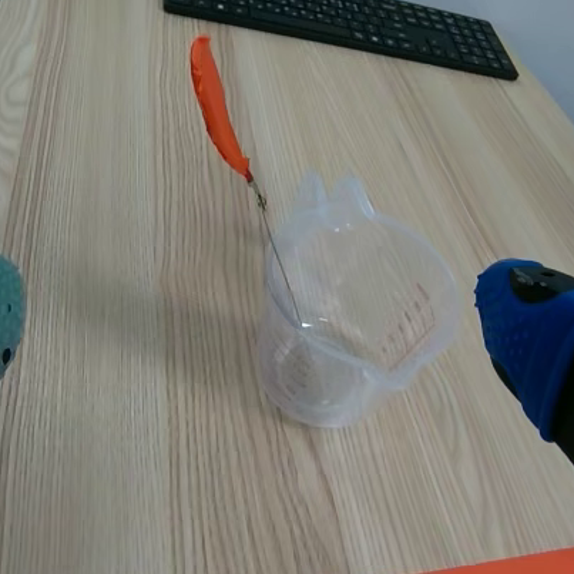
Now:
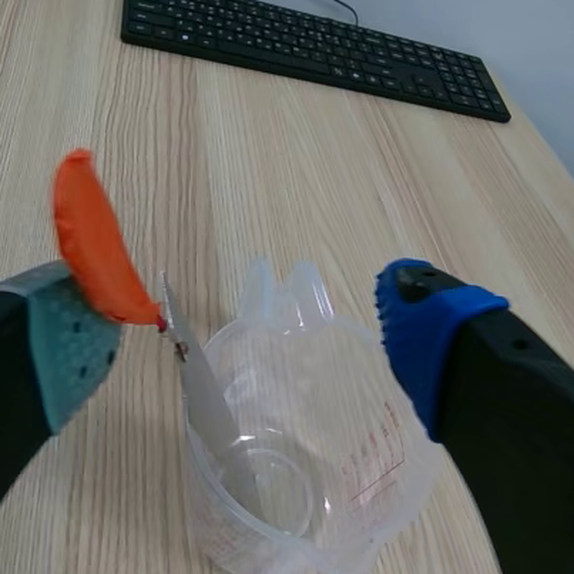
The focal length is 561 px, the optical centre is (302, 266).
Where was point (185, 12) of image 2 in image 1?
out of view
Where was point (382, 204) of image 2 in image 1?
[403, 149]
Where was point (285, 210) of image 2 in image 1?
[319, 153]
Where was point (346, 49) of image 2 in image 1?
[365, 15]
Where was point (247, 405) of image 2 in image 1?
[300, 303]
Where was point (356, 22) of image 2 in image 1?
out of view
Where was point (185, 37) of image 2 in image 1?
[221, 7]
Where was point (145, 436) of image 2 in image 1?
[220, 325]
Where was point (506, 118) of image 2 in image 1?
[514, 76]
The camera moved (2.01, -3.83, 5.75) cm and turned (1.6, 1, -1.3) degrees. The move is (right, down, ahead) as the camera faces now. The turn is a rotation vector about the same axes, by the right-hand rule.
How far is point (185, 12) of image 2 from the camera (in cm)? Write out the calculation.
Match in image 1: out of view, so can't triangulate
Depth ≈ 52.2 cm
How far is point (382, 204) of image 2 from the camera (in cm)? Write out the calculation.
Match in image 1: (403, 149)
Lens distortion: small
Corrected for the turn = (403, 149) rotated by (-1.6, -1, 1.3) degrees = (395, 168)
Shift in y = 168 - 204 = -36 px
Pixels from centre = 168 - 266 = -98 px
Depth = (focal length · move down - pixels from centre · move ahead) / shift = (561 · (-3.83) - (-98) · 5.75) / (-36) = (-2148.63 - (-563.5)) / (-36) = -1585.13 / (-36) = 44.0 cm
